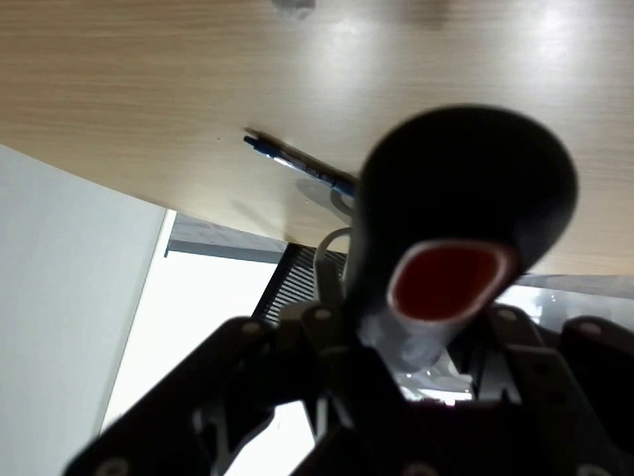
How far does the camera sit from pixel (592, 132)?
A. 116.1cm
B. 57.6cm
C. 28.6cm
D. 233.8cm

C

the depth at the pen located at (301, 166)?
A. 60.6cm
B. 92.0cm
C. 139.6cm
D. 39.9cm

D

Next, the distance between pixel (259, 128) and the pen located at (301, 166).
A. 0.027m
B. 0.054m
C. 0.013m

B

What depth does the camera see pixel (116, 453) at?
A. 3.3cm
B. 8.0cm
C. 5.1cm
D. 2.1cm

B

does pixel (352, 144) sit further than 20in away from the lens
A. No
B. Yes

A

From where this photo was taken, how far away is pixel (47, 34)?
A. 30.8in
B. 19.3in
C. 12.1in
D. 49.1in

C

